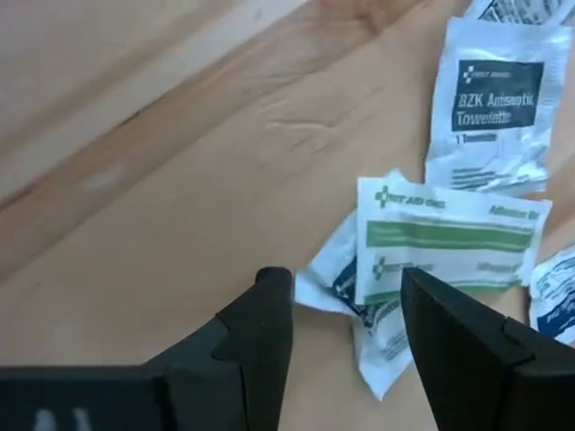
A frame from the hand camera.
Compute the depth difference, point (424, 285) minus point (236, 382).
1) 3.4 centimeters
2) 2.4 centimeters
1)
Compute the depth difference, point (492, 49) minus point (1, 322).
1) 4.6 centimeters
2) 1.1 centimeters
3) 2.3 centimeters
3)
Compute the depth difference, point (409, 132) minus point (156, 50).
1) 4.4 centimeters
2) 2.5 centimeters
2)
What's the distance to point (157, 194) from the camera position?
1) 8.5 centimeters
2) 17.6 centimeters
1)
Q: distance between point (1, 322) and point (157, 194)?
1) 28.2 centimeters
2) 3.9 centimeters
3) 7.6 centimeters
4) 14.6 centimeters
2)
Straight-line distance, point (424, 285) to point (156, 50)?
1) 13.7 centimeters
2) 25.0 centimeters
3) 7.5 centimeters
3)
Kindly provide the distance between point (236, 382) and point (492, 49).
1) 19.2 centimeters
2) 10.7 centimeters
2)
